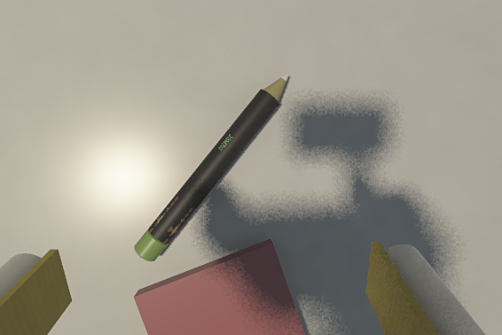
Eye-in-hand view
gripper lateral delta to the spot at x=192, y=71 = 3 cm to the left
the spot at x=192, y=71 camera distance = 19 cm
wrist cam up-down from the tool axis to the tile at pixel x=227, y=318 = 10 cm down
